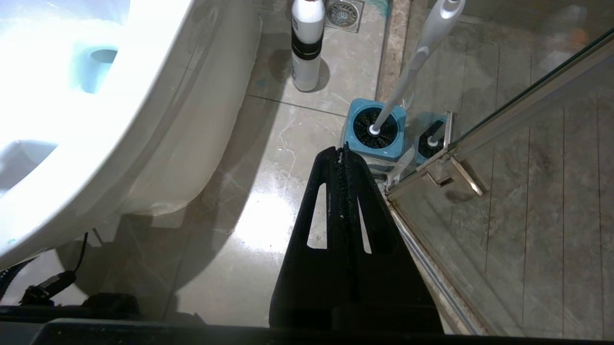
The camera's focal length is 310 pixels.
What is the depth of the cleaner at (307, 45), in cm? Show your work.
True size ≈ 5.5 cm
Opposite edges: (291, 45), (321, 45)
Apparent size = 321 - 291 = 30 px
Distance = focal length × true size / apparent size = 310 × 5.5 / 30 = 56.8 cm
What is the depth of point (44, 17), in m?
0.429
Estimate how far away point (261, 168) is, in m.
0.665
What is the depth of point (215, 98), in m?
0.579
